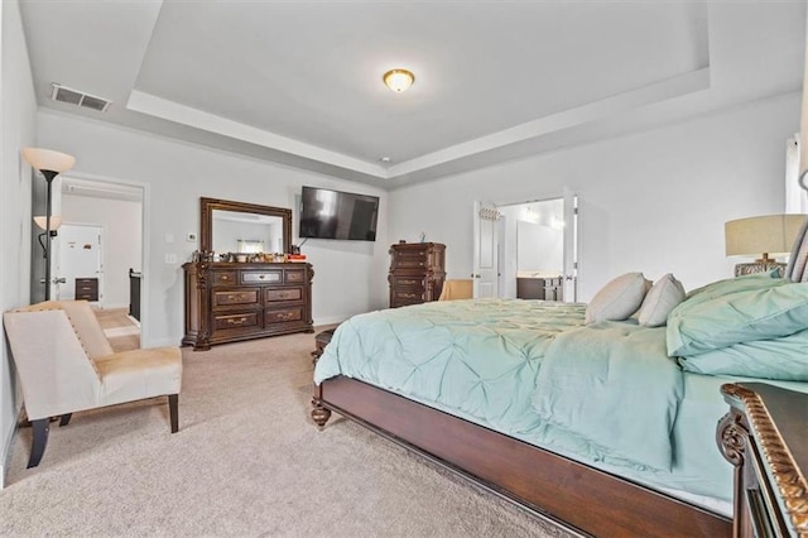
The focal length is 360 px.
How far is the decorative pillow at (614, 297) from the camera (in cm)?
190.0
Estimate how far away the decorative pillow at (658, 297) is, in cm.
166.8
